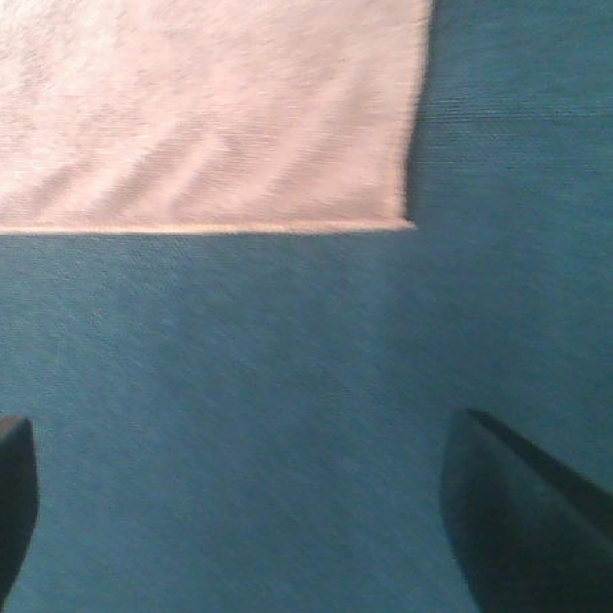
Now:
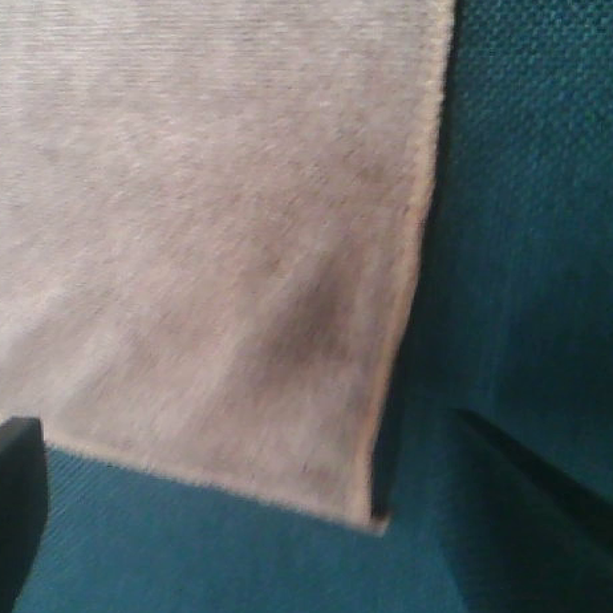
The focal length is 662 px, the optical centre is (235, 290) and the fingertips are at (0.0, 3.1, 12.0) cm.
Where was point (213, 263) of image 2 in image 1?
[286, 82]
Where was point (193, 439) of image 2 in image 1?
[275, 200]
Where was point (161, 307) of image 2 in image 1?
[248, 117]
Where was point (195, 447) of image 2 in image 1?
[277, 205]
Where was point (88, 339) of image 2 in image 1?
[194, 150]
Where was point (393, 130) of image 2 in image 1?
out of view
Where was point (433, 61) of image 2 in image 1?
out of view
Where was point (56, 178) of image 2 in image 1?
[172, 48]
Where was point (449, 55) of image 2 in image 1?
out of view
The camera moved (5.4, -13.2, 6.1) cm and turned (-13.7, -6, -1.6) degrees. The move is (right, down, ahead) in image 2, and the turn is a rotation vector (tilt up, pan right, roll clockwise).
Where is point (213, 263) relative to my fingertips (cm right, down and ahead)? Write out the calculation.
In image 1: (286, 82)
Lens distortion: small
Without the rotation = (286, 82) rotated by (13.7, 6, 1.6) degrees = (376, -112)
Parallax in y = -112 - 263 = -375 px
Pixels from centre = -112 - 290 = -402 px
Depth = (focal length × move down - pixels from centre × move ahead) / parallax = (662 × (-13.2) - (-402) × 6.1) / (-375) = (-8738.4 - (-2452.2)) / (-375) = -6286.2 / (-375) = 16.8 cm
Right of the camera = (x - centre x) × depth / focal length = (213 - 235) × 16.8 / 662 = -0.6 cm
Down from the camera = (y - centre y) × depth / focal length = (263 - 290) × 16.8 / 662 = -0.7 cm
From the fingertips = (right, down, depth) - fingertips = (-0.6, -0.7, 16.8) - (0.0, 3.1, 12.0) = (-0.6, -3.8, 4.8) cm
Would closing now pinch that exact spot? no
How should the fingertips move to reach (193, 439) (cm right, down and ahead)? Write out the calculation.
In image 1: (275, 200)
Lens distortion: small
Without the rotation = (275, 200) rotated by (13.7, 6, 1.6) degrees = (356, 30)
Parallax in y = 30 - 439 = -409 px
Pixels from centre = 30 - 290 = -260 px
Depth = (focal length × move down - pixels from centre × move ahead) / parallax = (662 × (-13.2) - (-260) × 6.1) / (-409) = (-8738.4 - (-1586)) / (-409) = -7152.4 / (-409) = 17.5 cm
Right of the camera = (x - centre x) × depth / focal length = (193 - 235) × 17.5 / 662 = -1.1 cm
Down from the camera = (y - centre y) × depth / focal length = (439 - 290) × 17.5 / 662 = 3.9 cm
From the fingertips = (right, down, depth) - fingertips = (-1.1, 3.9, 17.5) - (0.0, 3.1, 12.0) = (-1.1, 0.8, 5.5) cm
Would closing now pinch that exact spot? no
